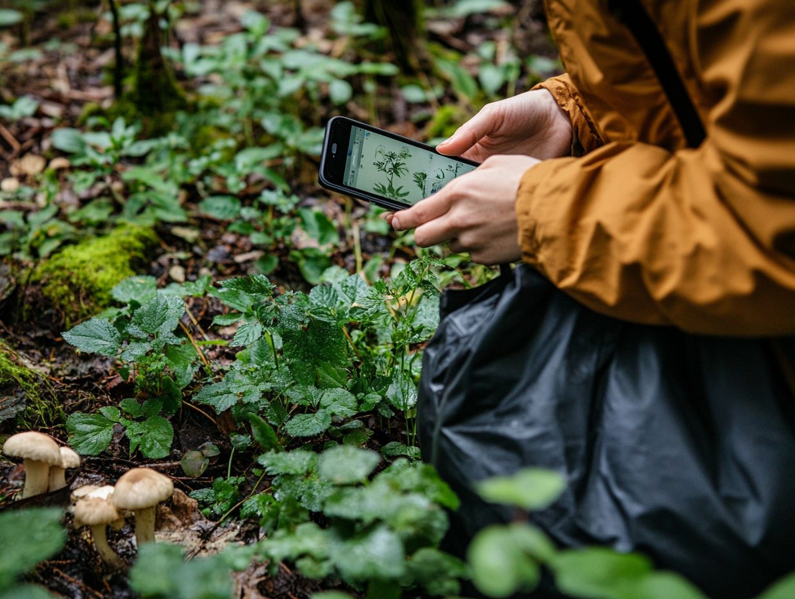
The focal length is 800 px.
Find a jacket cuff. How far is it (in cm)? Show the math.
Location: (537, 208)
Opposite edges: (528, 263), (545, 160)
Span in pixels = sqrt((545 - 528)^2 + (263 - 160)^2) = 104 px
True span ≈ 7.6 cm
Distance from the camera = focal length * true span / span in pixels = 800 * 7.6 / 104 = 58.5 cm
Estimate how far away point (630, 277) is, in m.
0.541
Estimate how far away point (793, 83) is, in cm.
47.9
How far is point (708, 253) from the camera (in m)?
0.517
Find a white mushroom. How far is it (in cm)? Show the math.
Location: (142, 498)
Opposite edges: (140, 546), (142, 468)
Span in pixels = sqrt((142 - 140)^2 + (546 - 468)^2) = 78 px
True span ≈ 5.8 cm
Distance from the camera = focal length * true span / span in pixels = 800 * 5.8 / 78 = 59.5 cm
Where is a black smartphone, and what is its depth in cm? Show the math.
Location: (383, 165)
Opposite edges: (322, 153), (473, 168)
Span in pixels = sqrt((473 - 322)^2 + (168 - 153)^2) = 152 px
True span ≈ 14.0 cm
Distance from the camera = focal length * true span / span in pixels = 800 * 14.0 / 152 = 73.7 cm
